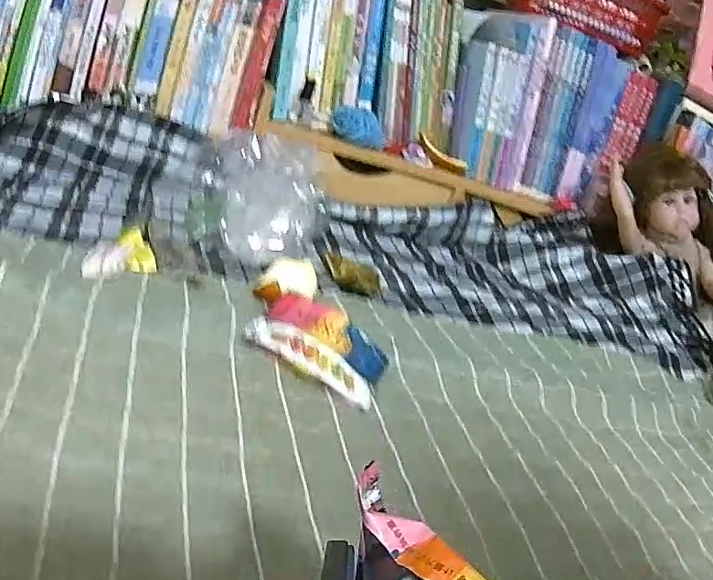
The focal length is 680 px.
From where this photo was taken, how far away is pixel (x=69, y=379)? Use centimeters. 33.3
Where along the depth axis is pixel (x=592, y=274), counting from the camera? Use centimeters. 78.6
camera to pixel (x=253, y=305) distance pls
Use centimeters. 47.6
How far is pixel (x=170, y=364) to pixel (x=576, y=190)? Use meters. 0.668
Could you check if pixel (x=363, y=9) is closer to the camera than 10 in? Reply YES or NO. NO
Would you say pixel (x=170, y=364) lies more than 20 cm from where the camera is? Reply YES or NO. YES
